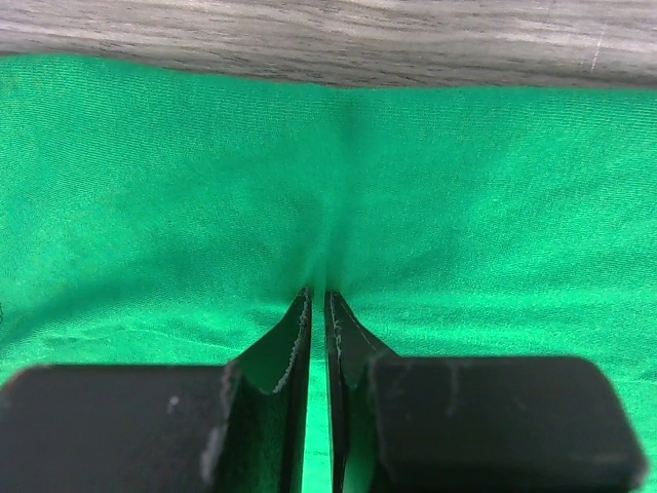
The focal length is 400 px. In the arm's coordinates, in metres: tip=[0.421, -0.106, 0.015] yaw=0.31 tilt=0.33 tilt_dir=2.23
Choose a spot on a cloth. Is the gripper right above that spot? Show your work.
Cloth: pixel (329, 185)
Where the gripper would land: (320, 297)
Error right in the image ≈ 0.003 m
Error up in the image ≈ 0.044 m
Image right, in the arm's axes = (cos(yaw), sin(yaw)) = (cos(0.31), sin(0.31)) = (0.952, 0.305)
Image up, in the arm's axes = (-sin(yaw), cos(yaw)) = (-0.305, 0.952)
Move = error right * image right + error up * image up = 0.003 * (0.952, 0.305) + 0.044 * (-0.305, 0.952) = (-0.011, 0.043) m
Goal = tip + move = (0.421, -0.106) + (-0.011, 0.043) = (0.410, -0.063) m
Length of the move = sqrt((-0.011)^2 + 0.043^2) = 0.044 m
Lined up (within 0.02 m)? 0.044 >= 0.02, so no
